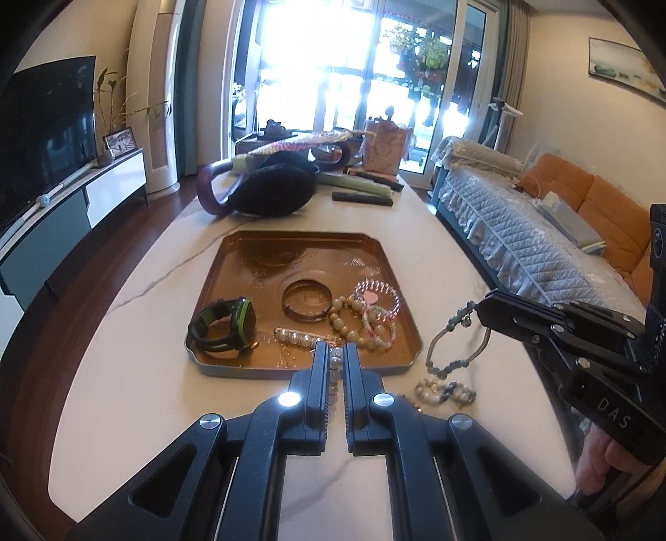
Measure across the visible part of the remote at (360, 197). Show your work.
Actual span ≈ 15.2 cm
Opposite edges: (331, 195), (393, 201)
Apparent span = sqrt((393 - 331)^2 + (201 - 195)^2) = 62 px
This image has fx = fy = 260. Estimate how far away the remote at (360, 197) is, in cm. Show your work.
Distance from the camera = focal length * actual span / apparent span = 260 * 15.2 / 62 = 63.7 cm
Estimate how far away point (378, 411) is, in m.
0.076
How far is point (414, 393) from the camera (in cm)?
23.7
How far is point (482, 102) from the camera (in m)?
1.607
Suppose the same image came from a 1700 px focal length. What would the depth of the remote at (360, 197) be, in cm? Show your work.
Distance from the camera = focal length * actual span / apparent span = 1700 * 15.2 / 62 = 416.8 cm
